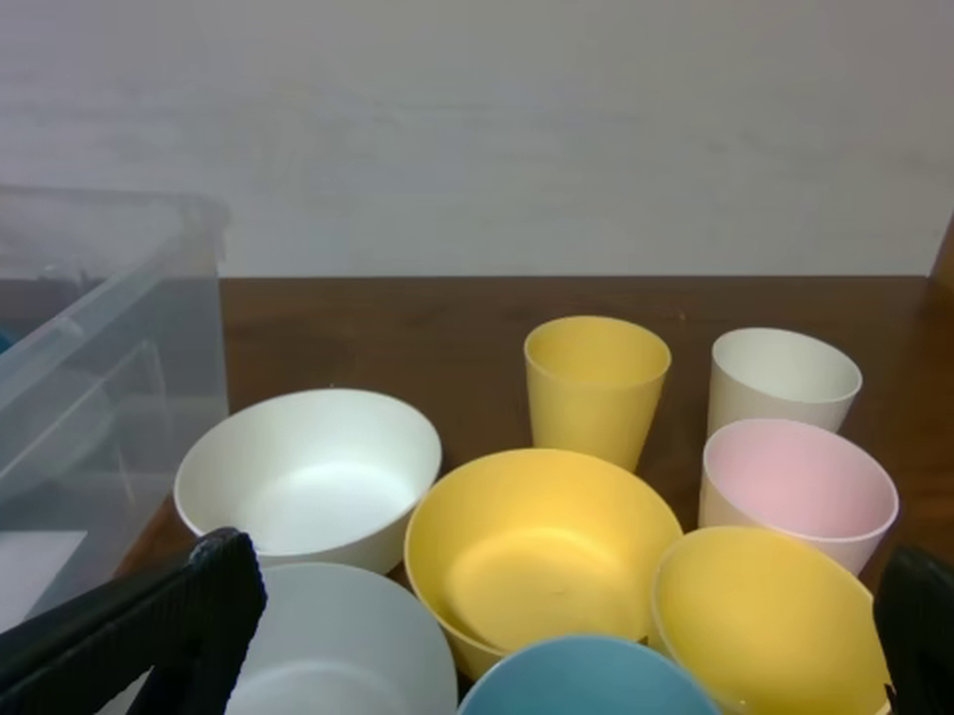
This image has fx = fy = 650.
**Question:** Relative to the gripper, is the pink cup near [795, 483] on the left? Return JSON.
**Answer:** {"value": false}

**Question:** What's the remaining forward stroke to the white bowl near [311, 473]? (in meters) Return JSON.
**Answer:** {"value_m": 0.224}

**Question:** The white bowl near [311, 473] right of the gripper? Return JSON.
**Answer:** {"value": false}

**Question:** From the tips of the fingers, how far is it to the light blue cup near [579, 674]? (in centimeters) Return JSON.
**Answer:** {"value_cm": 11.6}

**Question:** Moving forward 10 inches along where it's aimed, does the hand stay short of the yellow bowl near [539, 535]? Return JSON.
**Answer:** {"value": false}

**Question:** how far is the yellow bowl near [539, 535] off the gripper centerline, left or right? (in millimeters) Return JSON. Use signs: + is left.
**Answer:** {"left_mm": 11}

